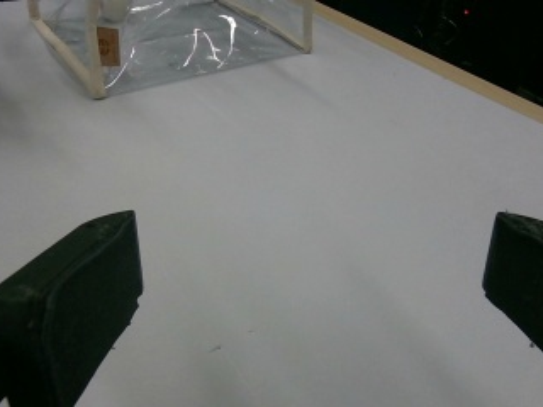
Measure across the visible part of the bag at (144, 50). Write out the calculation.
Actual size ≈ 27.9 cm
Edges: (50, 50), (311, 50)
Size in the image = 311 - 50 = 261 px
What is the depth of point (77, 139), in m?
0.280
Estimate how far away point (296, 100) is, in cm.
35.2
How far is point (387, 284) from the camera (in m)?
0.210
